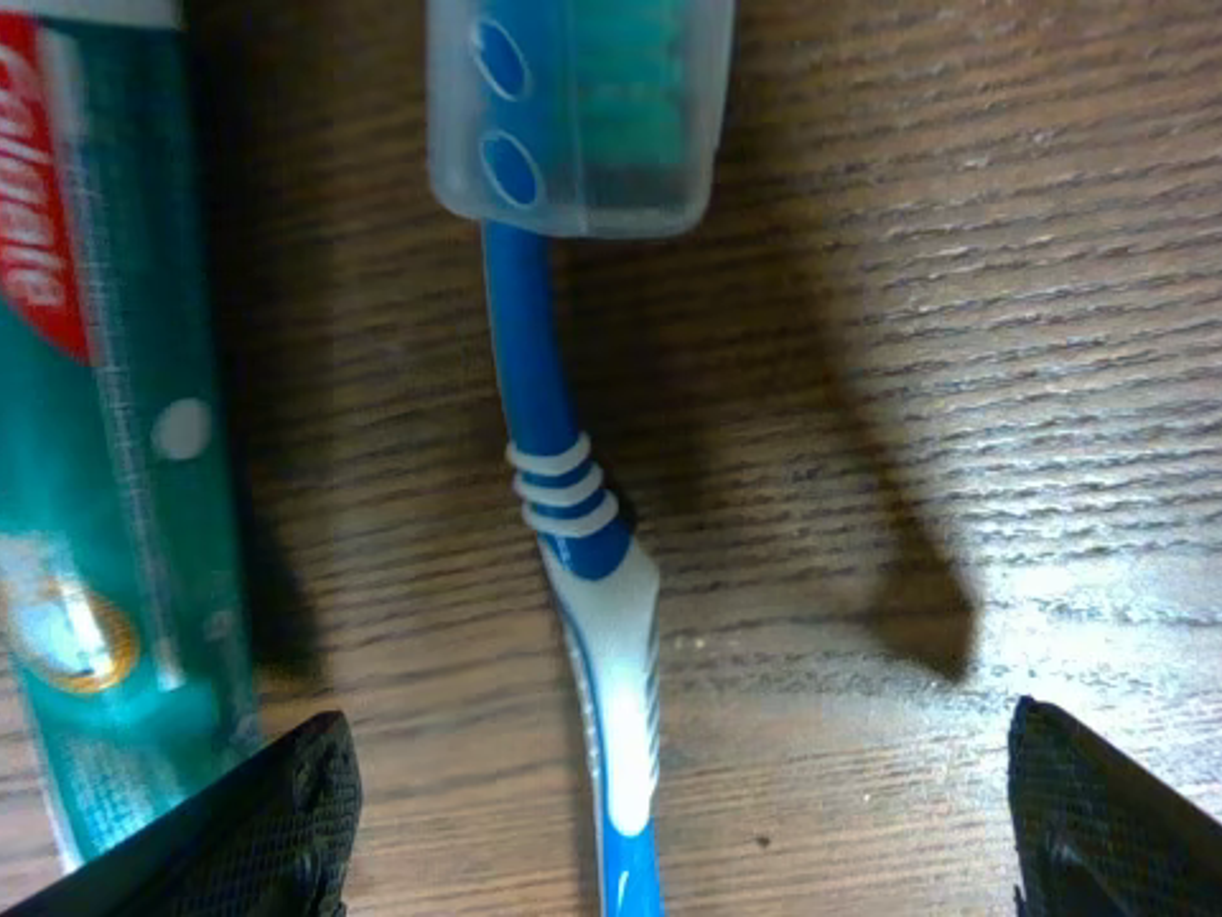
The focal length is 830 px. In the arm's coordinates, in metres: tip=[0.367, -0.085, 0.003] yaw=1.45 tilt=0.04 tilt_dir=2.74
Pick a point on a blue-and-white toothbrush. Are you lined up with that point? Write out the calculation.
Blue-and-white toothbrush: at (576, 85)
Going straight down, the gripper lands at: (650, 755)
Gap right in the picture ≈ -0.007 m
Gap up in the picture ≈ 0.071 m
Picture right, in the arm's axes = (cos(yaw), sin(yaw)) = (cos(1.45), sin(1.45)) = (0.121, 0.993)
Picture up, in the arm's axes = (-sin(yaw), cos(yaw)) = (-0.993, 0.121)
Move = gap right × picture right + gap up × picture up = -0.007 × (0.121, 0.993) + 0.071 × (-0.993, 0.121) = (-0.071, 0.002) m
Goal = tip + move = (0.367, -0.085) + (-0.071, 0.002) = (0.296, -0.083) m
Distance to move = √((-0.071)² + 0.002²) = 0.071 m
Lined up (within 0.02 m)? 0.071 ≥ 0.02, so no
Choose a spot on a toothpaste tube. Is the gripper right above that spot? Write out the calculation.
Toothpaste tube: at (24, 90)
Going straight down, the gripper lands at: (650, 755)
Gap right in the picture ≈ -0.046 m
Gap up in the picture ≈ 0.070 m
Picture right, in the arm's axes = (cos(yaw), sin(yaw)) = (cos(1.45), sin(1.45)) = (0.121, 0.993)
Picture up, in the arm's axes = (-sin(yaw), cos(yaw)) = (-0.993, 0.121)
Move = gap right × picture right + gap up × picture up = -0.046 × (0.121, 0.993) + 0.070 × (-0.993, 0.121) = (-0.075, -0.037) m
Goal = tip + move = (0.367, -0.085) + (-0.075, -0.037) = (0.292, -0.122) m
Distance to move = √((-0.075)² + (-0.037)²) = 0.084 m
Lined up (within 0.02 m)? 0.084 ≥ 0.02, so no
